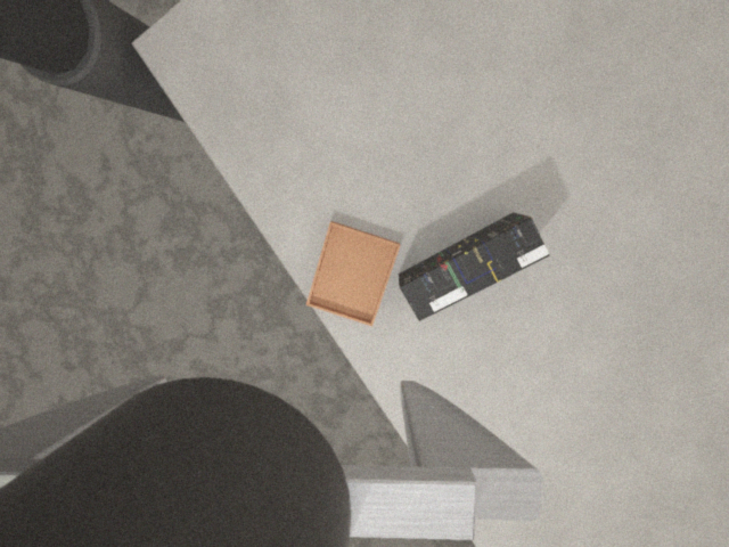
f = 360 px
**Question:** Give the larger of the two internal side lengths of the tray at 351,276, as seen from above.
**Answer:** 8.2 cm.

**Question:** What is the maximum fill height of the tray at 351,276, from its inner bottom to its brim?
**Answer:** 0.8 cm.

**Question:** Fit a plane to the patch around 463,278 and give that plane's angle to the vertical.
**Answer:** 90°.

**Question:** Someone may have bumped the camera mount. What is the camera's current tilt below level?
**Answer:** 75°.

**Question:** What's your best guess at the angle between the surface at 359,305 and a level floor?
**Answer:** 0°.

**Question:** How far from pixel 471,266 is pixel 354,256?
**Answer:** 11.2 cm.

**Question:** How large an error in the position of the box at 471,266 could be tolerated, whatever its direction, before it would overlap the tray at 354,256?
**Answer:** 0.8 cm.

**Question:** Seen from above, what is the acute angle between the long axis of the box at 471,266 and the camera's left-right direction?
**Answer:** 30°.

